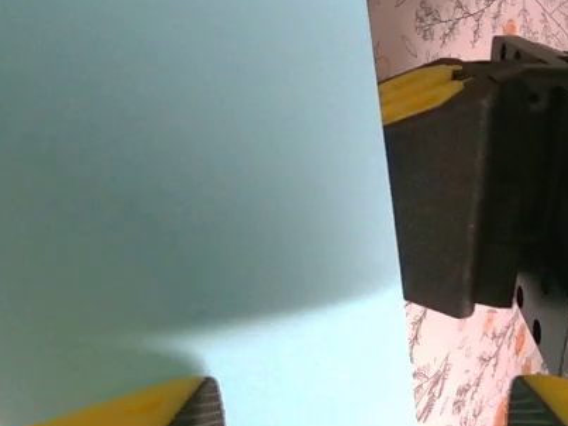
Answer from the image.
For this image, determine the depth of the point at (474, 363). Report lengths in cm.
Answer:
30.8
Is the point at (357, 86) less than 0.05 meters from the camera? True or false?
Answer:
false
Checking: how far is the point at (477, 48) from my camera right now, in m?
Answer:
0.261
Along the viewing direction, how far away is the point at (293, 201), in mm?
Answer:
90
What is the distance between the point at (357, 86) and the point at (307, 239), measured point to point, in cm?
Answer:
2.6
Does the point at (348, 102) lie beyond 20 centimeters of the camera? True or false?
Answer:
false
